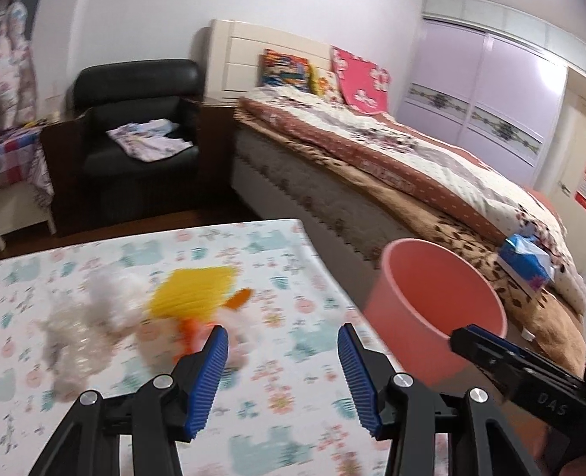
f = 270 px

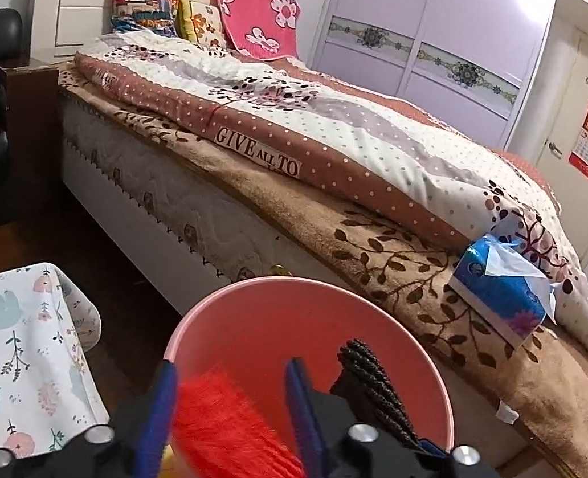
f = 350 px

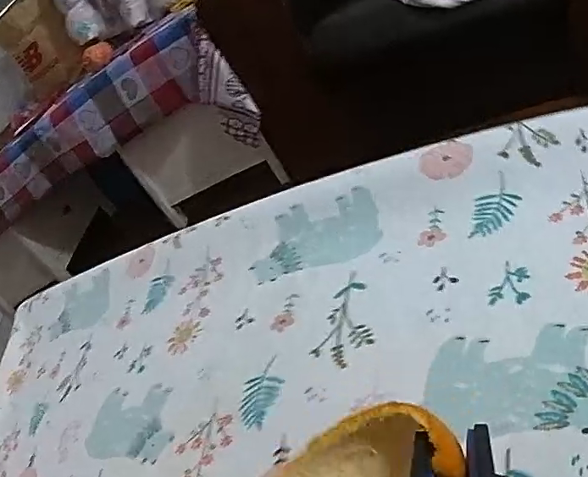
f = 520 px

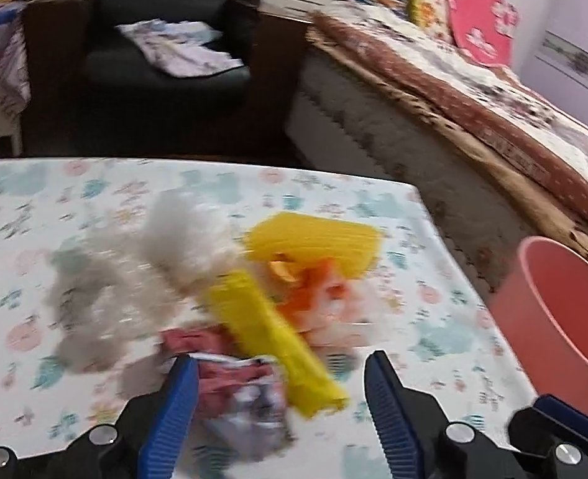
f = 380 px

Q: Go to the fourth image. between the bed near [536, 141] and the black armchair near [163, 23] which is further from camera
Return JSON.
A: {"estimate": "black armchair"}
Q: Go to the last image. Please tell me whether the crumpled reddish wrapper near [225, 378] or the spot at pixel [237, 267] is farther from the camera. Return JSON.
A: {"estimate": "spot at pixel [237, 267]"}
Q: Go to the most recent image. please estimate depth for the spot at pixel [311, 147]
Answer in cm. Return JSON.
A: {"estimate_cm": 126.2}
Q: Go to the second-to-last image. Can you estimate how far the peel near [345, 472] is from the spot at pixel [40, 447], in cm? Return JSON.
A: {"estimate_cm": 21.4}
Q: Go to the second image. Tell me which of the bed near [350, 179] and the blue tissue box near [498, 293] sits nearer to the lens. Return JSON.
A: {"estimate": "blue tissue box"}
